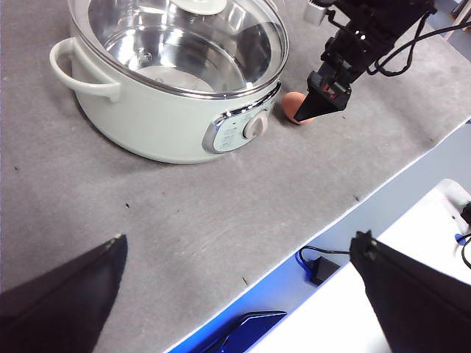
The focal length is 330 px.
As the camera sees it, are both 'the gripper isn't right of the egg located at (293, 99)' and 'the egg located at (293, 99) isn't left of the gripper' true? -> Yes
Seen from the camera, would moving rightward make the gripper's sideways miss of the egg located at (293, 99) worse? -> No
